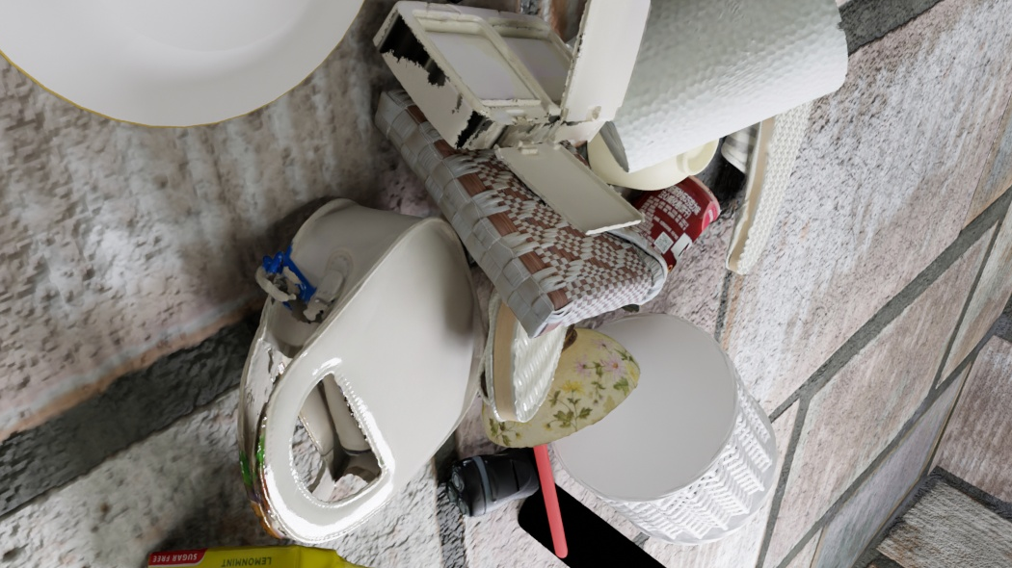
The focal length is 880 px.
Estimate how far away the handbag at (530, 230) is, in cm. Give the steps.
Edge pixels: (375, 115), (664, 284)
Real span across the view ~ 21.0 cm
Apparent span = sqrt((664 - 375)**2 + (284 - 115)**2) = 335 px
Depth = focal length * real span / apparent span = 880 * 21.0 / 335 = 55.2 cm
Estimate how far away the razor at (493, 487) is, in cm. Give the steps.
Edge pixels: (446, 492), (538, 473)
Real span across the view ~ 8.8 cm
Apparent span = sqrt((538 - 446)**2 + (492 - 473)**2) = 94 px
Depth = focal length * real span / apparent span = 880 * 8.8 / 94 = 82.4 cm
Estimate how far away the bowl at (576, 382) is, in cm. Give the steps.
Edge pixels: (500, 446), (618, 343)
Real span across the view ~ 13.1 cm
Apparent span = sqrt((618 - 500)**2 + (446 - 343)**2) = 157 px
Depth = focal length * real span / apparent span = 880 * 13.1 / 157 = 73.4 cm
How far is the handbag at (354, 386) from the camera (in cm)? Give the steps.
Edge pixels: (337, 199), (337, 539)
Real span across the view ~ 21.5 cm
Apparent span = 539 - 199 = 340 px
Depth = focal length * real span / apparent span = 880 * 21.5 / 340 = 55.6 cm
